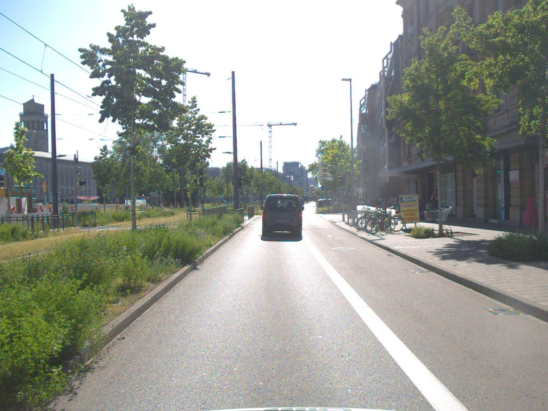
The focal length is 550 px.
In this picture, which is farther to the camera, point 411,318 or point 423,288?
point 423,288

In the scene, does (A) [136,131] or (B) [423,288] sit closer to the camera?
(B) [423,288]

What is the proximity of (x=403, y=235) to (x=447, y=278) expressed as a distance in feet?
35.3

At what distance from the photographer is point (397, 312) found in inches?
308

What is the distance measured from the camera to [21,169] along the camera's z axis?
160 ft

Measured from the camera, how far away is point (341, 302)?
8.70 metres

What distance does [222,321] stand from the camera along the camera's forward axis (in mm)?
7040

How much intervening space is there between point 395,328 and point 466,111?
15.0 m

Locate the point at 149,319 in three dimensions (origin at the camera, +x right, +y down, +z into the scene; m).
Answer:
(-1.60, 1.40, 7.13)

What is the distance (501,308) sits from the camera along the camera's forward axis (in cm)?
826

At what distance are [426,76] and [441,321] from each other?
51.8 ft

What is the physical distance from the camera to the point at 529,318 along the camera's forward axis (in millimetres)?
7561

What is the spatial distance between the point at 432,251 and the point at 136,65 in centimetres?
909

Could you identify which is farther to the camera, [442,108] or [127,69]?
[442,108]

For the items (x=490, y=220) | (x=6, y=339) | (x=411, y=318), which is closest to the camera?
(x=6, y=339)

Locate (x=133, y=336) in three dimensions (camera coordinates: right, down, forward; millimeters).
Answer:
(-1603, 1421, 6313)

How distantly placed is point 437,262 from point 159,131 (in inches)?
293

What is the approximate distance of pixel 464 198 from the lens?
3137cm

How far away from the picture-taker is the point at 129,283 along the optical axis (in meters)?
9.28

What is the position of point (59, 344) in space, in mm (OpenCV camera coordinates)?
(-1552, 956, 4023)

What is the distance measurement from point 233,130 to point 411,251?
2327 cm

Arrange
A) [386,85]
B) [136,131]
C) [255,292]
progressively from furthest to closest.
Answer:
[386,85]
[136,131]
[255,292]

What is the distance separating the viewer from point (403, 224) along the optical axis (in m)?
25.0
